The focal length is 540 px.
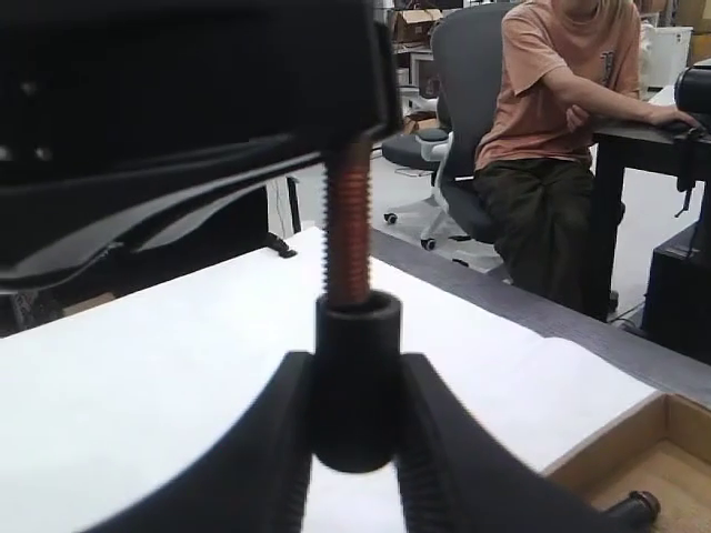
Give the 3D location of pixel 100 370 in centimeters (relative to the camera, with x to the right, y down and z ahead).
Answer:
(-25.8, 12.9, 55.2)

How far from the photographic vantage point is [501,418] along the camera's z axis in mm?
452

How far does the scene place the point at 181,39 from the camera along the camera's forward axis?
0.305ft

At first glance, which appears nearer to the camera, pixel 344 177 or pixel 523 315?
pixel 344 177

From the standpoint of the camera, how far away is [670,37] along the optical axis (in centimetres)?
422.4

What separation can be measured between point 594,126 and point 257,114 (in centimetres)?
150.6

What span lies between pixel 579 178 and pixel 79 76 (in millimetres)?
1540

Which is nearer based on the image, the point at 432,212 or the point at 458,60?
the point at 458,60

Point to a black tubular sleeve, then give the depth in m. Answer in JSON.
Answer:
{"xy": [353, 334], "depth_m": 0.107}

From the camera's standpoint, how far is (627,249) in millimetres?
2203

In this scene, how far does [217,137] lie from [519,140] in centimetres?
158.9

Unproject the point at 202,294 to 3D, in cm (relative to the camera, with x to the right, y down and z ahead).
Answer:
(-19.4, 6.6, 68.4)

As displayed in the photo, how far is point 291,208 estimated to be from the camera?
2397mm

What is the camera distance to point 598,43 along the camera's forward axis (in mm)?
1416

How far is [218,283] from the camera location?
707 millimetres

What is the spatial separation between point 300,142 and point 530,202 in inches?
57.84

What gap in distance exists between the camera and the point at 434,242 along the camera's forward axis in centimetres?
240.0

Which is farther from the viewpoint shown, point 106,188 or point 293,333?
point 293,333
